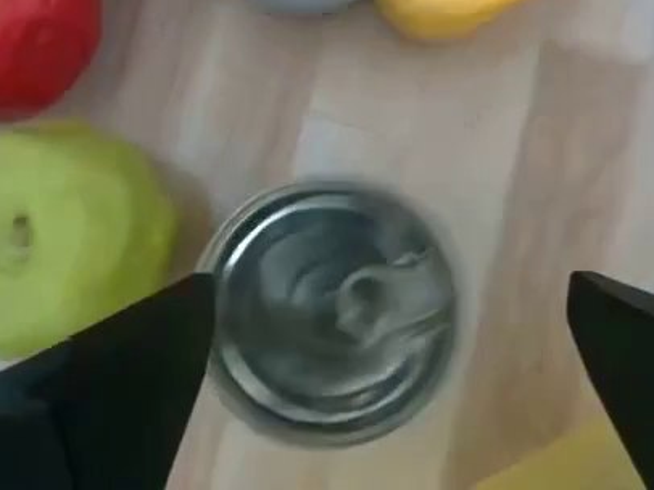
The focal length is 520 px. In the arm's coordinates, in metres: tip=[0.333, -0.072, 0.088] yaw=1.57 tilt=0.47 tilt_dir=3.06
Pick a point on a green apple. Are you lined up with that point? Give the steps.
Green apple: pixel (42, 223)
Going straight down, the gripper lands at: (378, 287)
Offset right in the image: about -0.091 m
Offset up in the image: about 0.018 m
Image right, in the arm's axes = (cos(yaw), sin(yaw)) = (cos(1.57), sin(1.57)) = (0.001, 1.000)
Image up, in the arm's axes = (-sin(yaw), cos(yaw)) = (-1.000, 0.001)
Move = offset right * image right + offset up * image up = -0.091 * (0.001, 1.000) + 0.018 * (-1.000, 0.001) = (-0.018, -0.091) m
Target = tip + move = (0.333, -0.072) + (-0.018, -0.091) = (0.315, -0.163) m
Length of the move = sqrt((-0.018)^2 + (-0.091)^2) = 0.093 m
Lined up (within 0.02 m)? 0.093 >= 0.02, so no
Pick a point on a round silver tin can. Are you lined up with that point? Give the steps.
Round silver tin can: pixel (324, 258)
Going straight down, the gripper lands at: (378, 287)
Offset right in the image: about -0.017 m
Offset up in the image: about 0.009 m
Image right, in the arm's axes = (cos(yaw), sin(yaw)) = (cos(1.57), sin(1.57)) = (0.001, 1.000)
Image up, in the arm's axes = (-sin(yaw), cos(yaw)) = (-1.000, 0.001)
Move = offset right * image right + offset up * image up = -0.017 * (0.001, 1.000) + 0.009 * (-1.000, 0.001) = (-0.009, -0.017) m
Target = tip + move = (0.333, -0.072) + (-0.009, -0.017) = (0.324, -0.089) m
Length of the move = sqrt((-0.009)^2 + (-0.017)^2) = 0.019 m
Lined up (within 0.02 m)? 0.019 < 0.02, so yes
